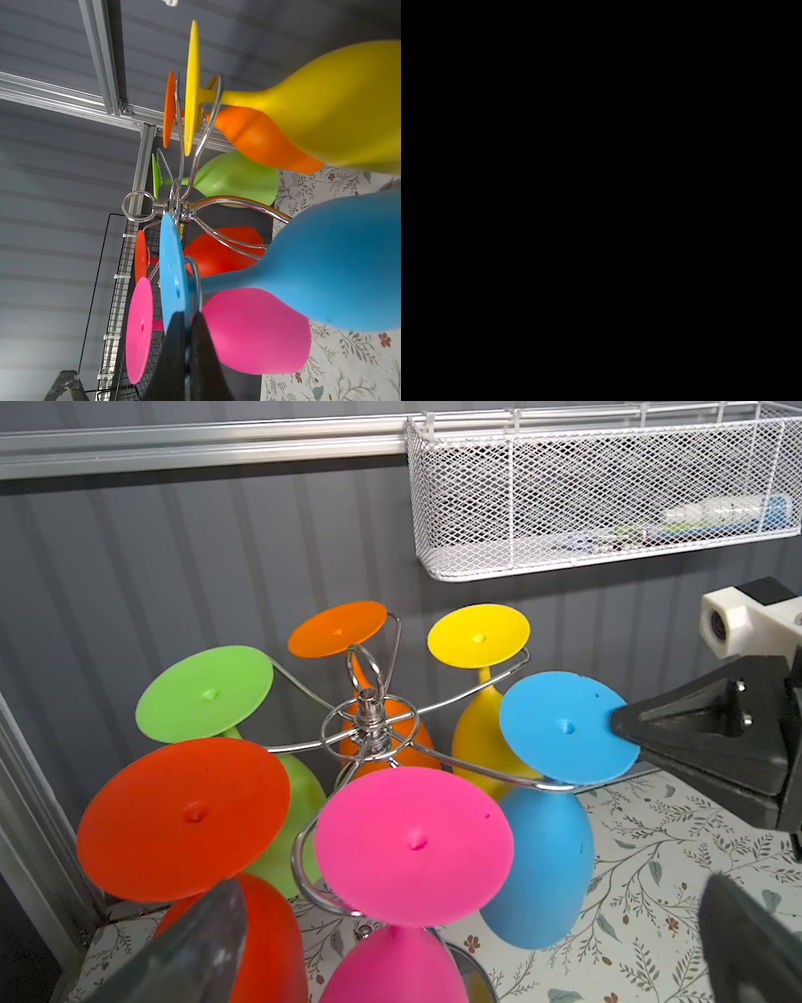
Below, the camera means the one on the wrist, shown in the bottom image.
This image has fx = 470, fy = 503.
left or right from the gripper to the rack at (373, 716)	Left.
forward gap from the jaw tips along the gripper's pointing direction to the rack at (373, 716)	0.163 meters.
